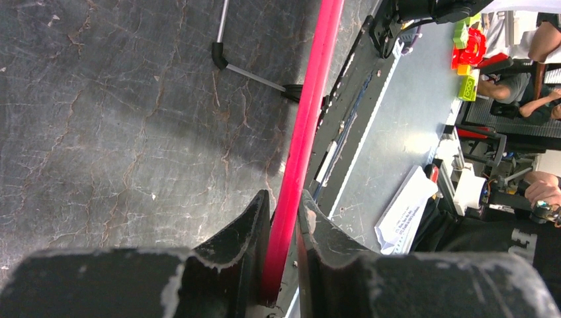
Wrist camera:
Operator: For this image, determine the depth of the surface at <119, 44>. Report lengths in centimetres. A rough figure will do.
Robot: Roughly 22 centimetres.
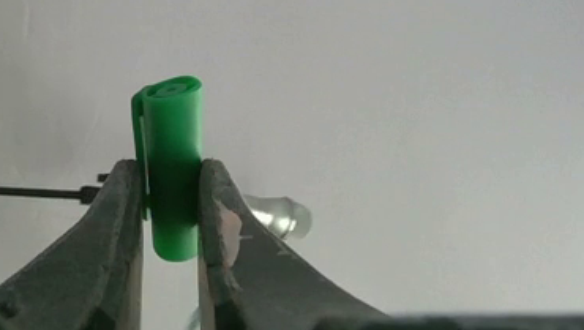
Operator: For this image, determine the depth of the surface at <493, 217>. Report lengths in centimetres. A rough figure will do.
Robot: Roughly 92 centimetres.
